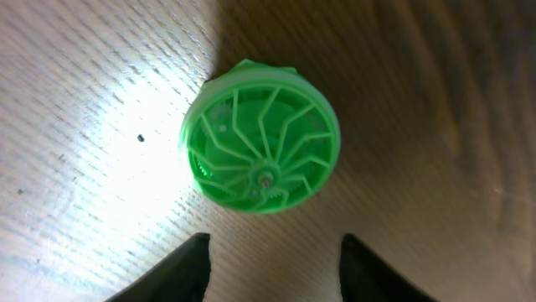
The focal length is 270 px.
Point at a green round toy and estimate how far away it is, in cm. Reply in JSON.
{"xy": [260, 138], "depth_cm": 8.3}
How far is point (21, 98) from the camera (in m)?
0.095
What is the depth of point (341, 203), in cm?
13.4
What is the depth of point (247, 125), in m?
0.083
